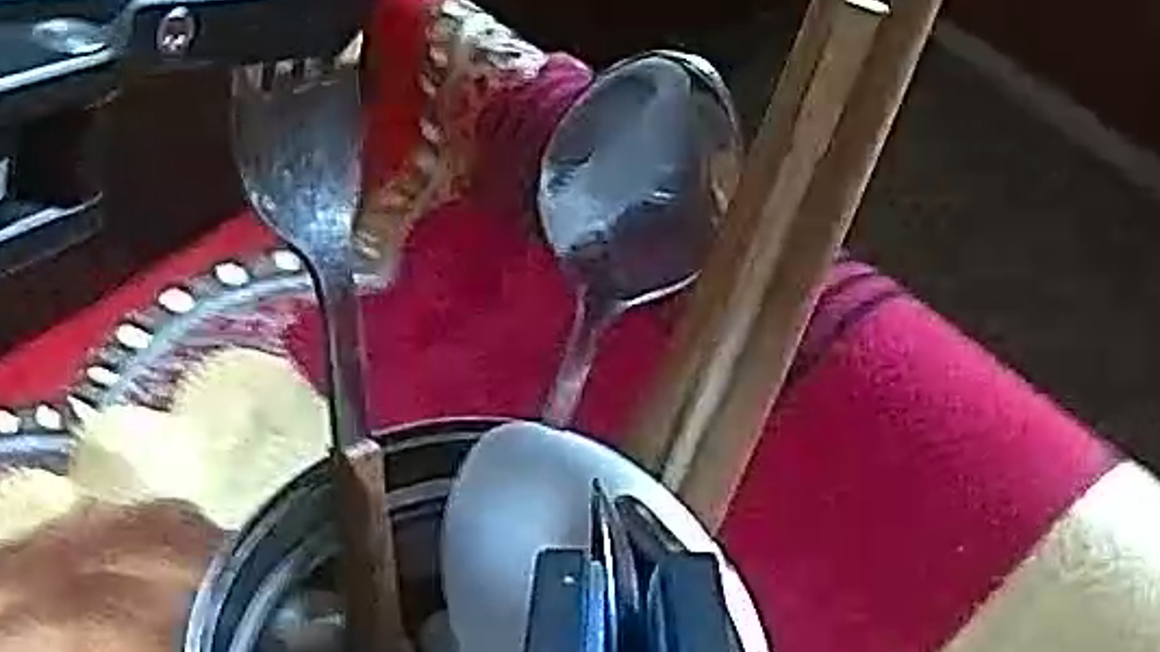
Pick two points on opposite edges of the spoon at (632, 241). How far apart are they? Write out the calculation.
Actual size: about 2.5 cm
Endpoints: (534, 209), (701, 265)
Size in pixels = sqrt((701 - 534)^2 + (265 - 209)^2) = 176 px
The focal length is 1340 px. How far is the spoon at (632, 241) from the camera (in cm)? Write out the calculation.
Depth = focal length * actual size / size in pixels = 1340 * 2.5 / 176 = 19.0 cm
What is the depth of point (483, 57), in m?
0.400
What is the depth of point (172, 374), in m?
0.388
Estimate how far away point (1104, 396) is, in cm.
96.9
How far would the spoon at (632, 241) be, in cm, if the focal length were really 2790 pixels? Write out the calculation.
Depth = focal length * actual size / size in pixels = 2790 * 2.5 / 176 = 39.6 cm
